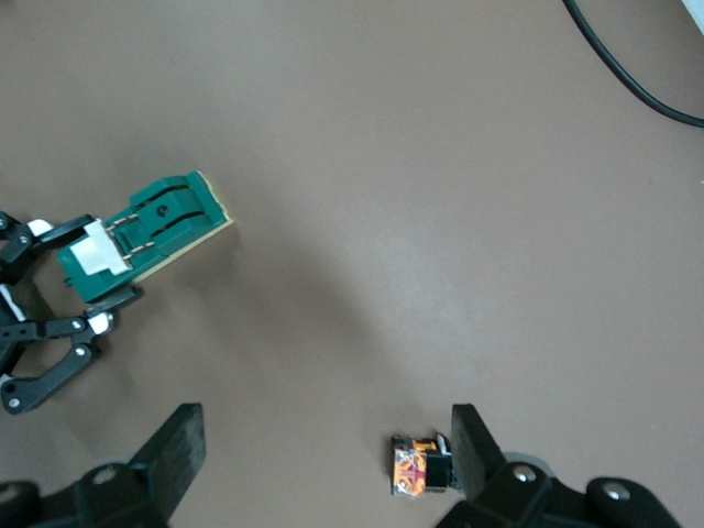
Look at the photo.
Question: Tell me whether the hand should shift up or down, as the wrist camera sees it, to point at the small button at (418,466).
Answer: Down

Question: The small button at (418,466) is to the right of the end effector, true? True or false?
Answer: True

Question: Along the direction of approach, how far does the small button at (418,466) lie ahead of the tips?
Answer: 138 mm

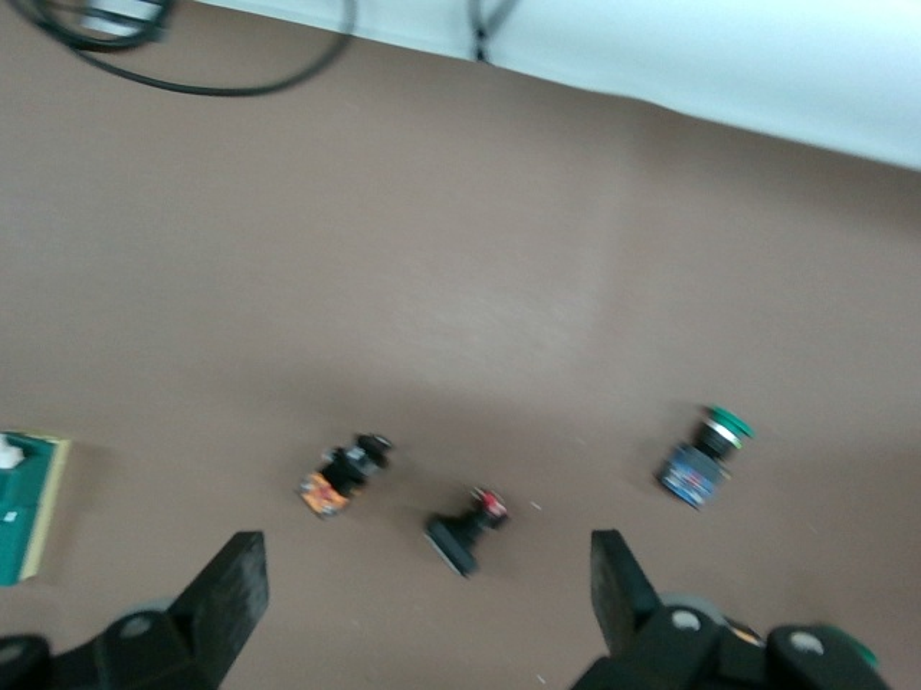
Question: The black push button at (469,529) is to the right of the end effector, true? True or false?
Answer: True

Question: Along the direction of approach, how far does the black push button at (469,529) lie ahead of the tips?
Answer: 274 mm

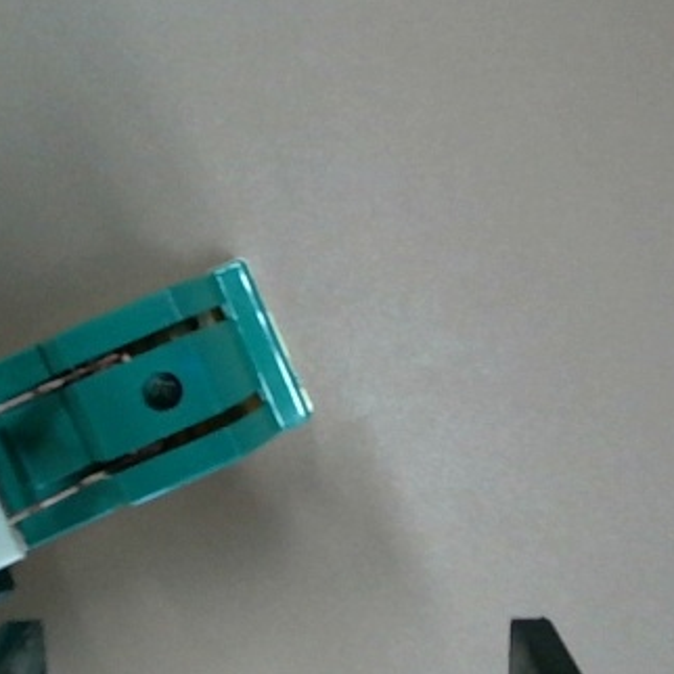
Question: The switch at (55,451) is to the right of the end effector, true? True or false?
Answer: False

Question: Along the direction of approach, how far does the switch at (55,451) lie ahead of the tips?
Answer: 28 mm

